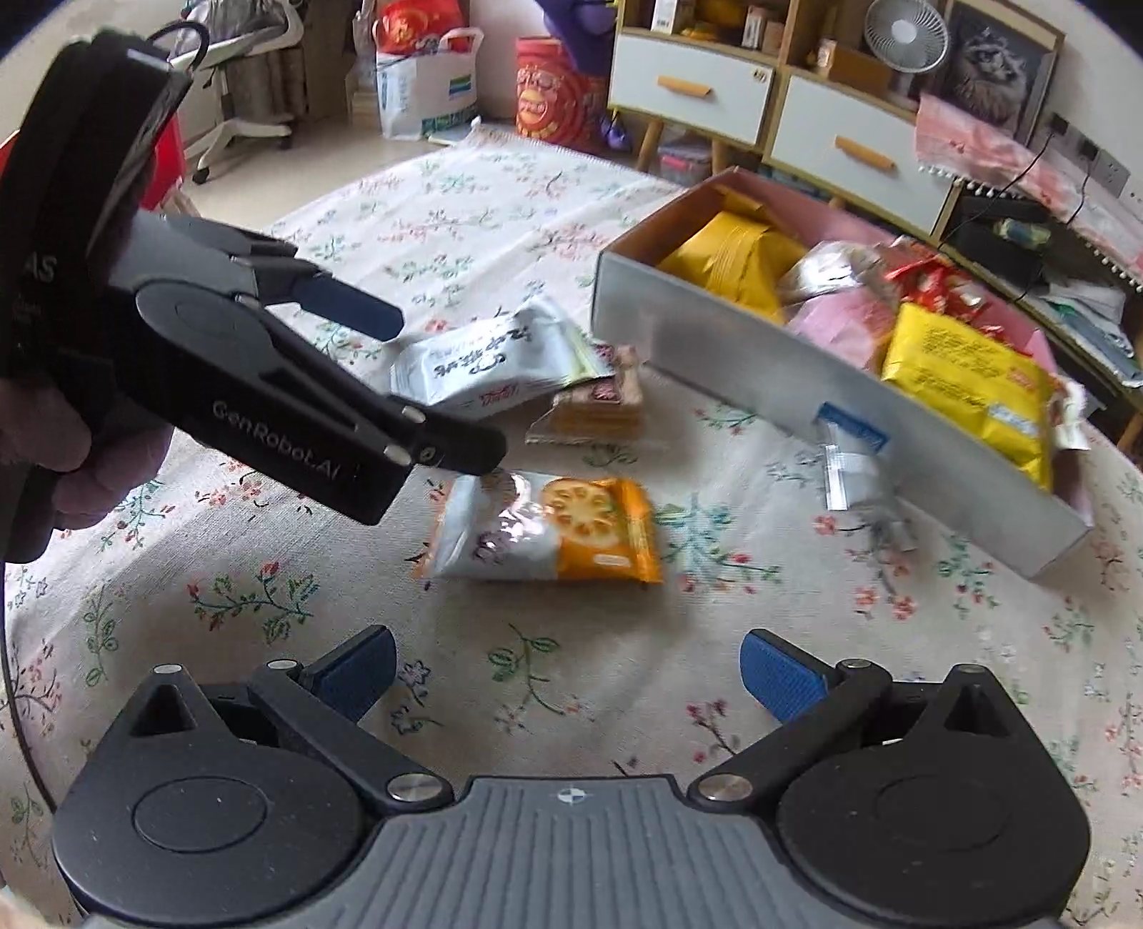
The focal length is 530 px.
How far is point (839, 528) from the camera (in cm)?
19.0
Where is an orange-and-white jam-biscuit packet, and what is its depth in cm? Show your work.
Position in the image: (506, 524)
Opposite edges: (438, 523), (652, 527)
Size in the image = √((652 - 438)² + (527 - 523)²) = 214 px
Physical size ≈ 7.0 cm
Depth = focal length · physical size / size in the image = 530 · 7.0 / 214 = 17.3 cm
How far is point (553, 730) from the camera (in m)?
0.14
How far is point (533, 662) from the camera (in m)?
0.15
